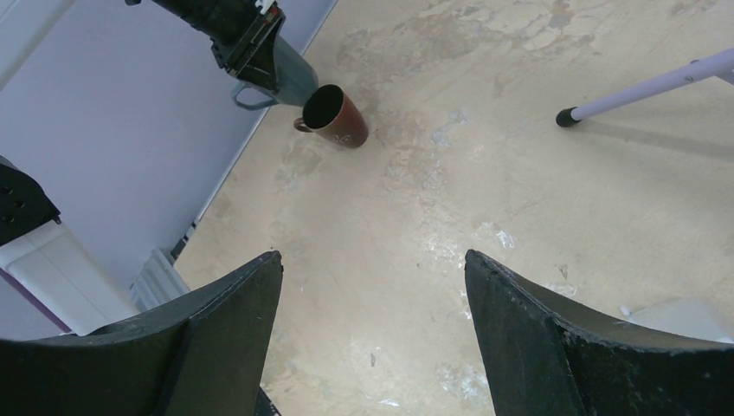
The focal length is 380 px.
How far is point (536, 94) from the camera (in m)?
0.447
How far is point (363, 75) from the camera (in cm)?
59.6
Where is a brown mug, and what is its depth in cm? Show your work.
Position in the image: (343, 129)
Edge pixels: (306, 103), (365, 125)
Size in pixels = √((365 − 306)² + (125 − 103)²) = 63 px
Physical size ≈ 8.7 cm
Distance from the camera = focal length × physical size ÷ size in pixels = 380 × 8.7 ÷ 63 = 52.5 cm
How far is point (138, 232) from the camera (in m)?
0.695
